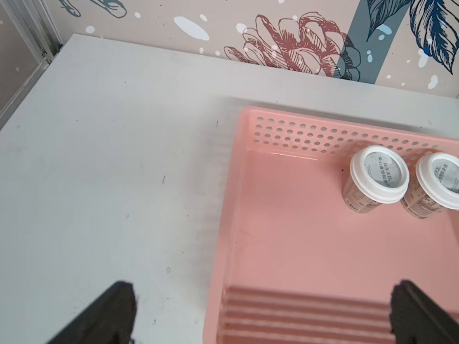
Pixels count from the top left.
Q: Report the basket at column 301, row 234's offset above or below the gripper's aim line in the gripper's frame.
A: down: 18.8 centimeters
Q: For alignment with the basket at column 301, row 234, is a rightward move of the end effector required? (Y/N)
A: Y
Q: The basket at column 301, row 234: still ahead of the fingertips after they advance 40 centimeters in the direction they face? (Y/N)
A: N
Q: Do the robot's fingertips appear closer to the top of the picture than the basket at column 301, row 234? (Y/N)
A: N
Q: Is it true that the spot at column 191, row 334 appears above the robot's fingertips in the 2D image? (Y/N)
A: N
